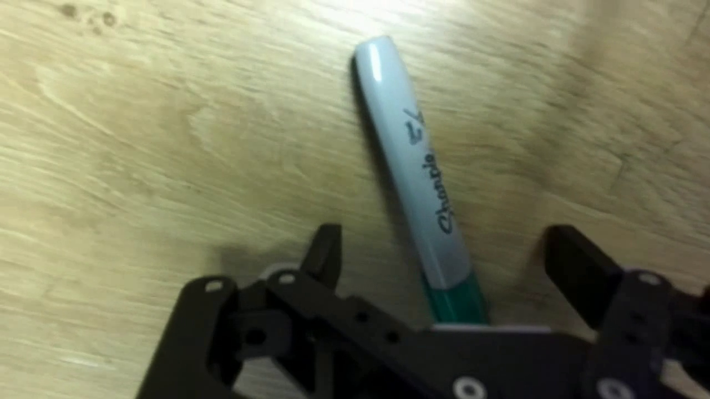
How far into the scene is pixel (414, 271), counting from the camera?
Approx. 16.8 centimeters.
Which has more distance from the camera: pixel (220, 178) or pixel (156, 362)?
Pixel (220, 178).
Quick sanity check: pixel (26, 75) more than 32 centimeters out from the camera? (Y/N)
N.
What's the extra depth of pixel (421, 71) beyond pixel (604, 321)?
Approx. 5.2 centimeters.
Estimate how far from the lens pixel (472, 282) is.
Approx. 15.5 centimeters.
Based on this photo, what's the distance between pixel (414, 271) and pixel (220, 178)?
Approx. 8.5 centimeters.
